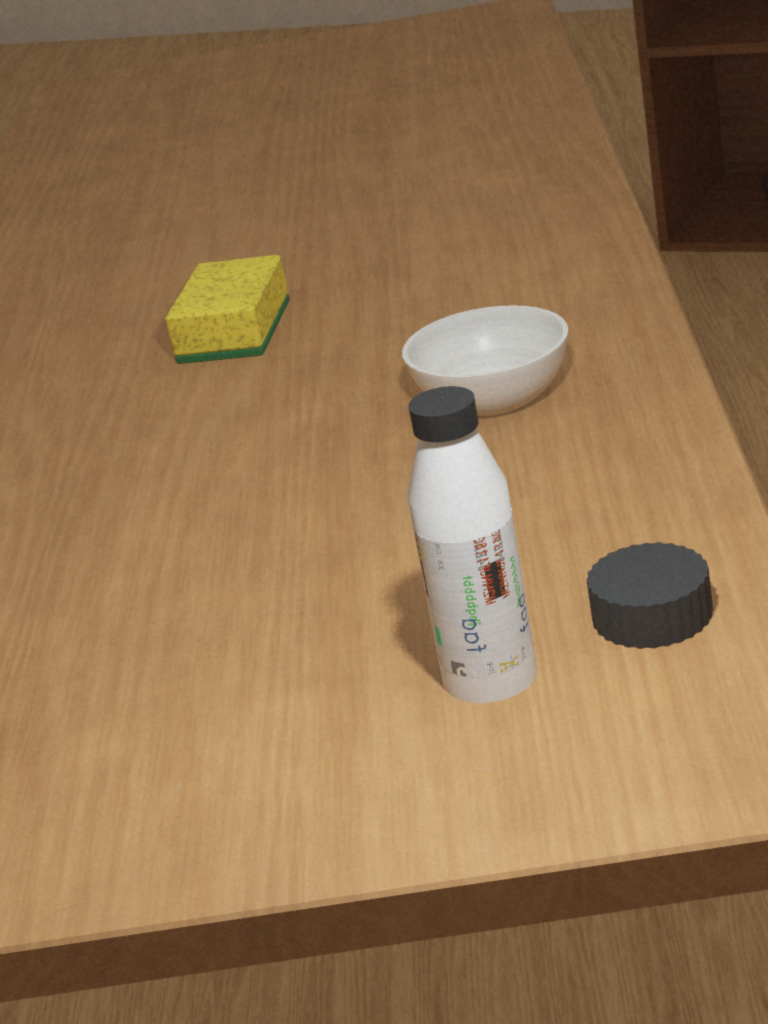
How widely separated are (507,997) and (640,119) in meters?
2.37

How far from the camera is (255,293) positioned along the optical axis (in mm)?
1299

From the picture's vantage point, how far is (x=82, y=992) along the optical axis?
1672 millimetres

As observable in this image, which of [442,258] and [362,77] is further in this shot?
[362,77]

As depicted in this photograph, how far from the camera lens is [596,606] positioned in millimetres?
902

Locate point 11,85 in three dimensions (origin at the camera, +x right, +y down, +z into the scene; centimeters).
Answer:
(-95.5, -109.4, 473.7)

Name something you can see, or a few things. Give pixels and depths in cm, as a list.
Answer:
- cap (650, 595): 88.9 cm
- bottle (468, 552): 83.7 cm

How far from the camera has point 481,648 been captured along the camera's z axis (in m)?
0.86

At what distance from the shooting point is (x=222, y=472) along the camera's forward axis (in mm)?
1143

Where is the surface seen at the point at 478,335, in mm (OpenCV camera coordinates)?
(61, -114, 1194)

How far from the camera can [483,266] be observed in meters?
1.37

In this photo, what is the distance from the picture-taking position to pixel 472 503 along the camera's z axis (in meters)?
0.83

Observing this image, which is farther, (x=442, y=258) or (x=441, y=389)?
(x=442, y=258)

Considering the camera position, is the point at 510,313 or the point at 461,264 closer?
the point at 510,313

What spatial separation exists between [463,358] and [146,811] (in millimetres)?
447

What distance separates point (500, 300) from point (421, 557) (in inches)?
19.20

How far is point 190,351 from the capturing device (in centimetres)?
130.0

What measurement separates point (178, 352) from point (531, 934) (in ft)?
2.14
